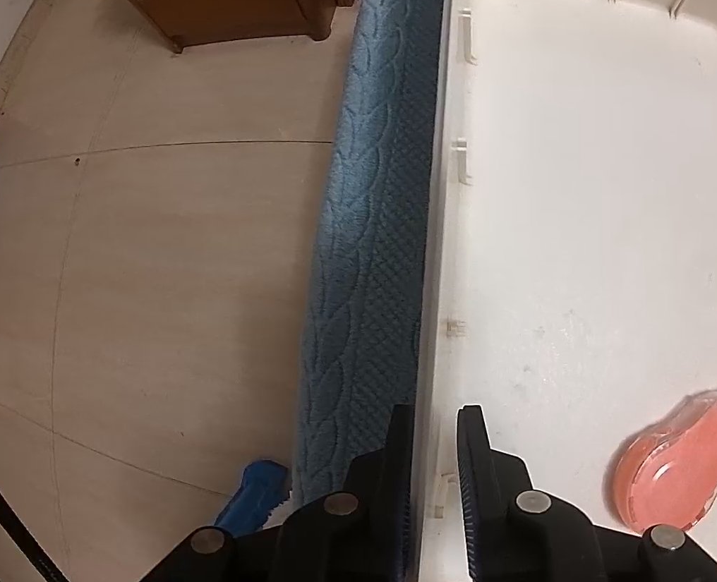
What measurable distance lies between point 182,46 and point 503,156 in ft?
4.368

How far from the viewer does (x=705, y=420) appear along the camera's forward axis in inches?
5.07

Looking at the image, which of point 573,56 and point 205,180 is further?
point 205,180

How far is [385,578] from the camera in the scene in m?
0.065

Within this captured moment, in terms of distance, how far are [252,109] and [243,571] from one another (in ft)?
3.789

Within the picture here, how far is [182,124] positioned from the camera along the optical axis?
109.2 cm

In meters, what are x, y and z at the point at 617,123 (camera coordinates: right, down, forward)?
(0.115, -0.080, 0.162)

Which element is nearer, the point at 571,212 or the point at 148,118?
the point at 571,212

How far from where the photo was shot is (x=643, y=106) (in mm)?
159

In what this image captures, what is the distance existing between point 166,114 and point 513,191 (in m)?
1.230

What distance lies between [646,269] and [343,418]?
144mm

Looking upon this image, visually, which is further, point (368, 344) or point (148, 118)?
point (148, 118)

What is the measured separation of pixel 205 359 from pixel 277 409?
218 mm

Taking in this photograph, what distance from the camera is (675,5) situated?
0.149 m

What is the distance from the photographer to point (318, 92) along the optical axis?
3.375ft

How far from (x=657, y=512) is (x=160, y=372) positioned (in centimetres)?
108.6

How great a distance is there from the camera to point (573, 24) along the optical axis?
0.551ft

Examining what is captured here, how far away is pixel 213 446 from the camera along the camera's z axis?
3.142 feet

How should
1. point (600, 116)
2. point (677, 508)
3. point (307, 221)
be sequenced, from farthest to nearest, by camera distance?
point (307, 221)
point (600, 116)
point (677, 508)

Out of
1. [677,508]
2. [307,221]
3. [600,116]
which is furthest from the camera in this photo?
[307,221]

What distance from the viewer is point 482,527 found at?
0.230 ft

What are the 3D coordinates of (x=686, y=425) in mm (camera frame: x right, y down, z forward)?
(131, 55, 132)

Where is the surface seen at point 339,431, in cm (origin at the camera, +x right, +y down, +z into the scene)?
(-0.9, 5.9, 17.7)
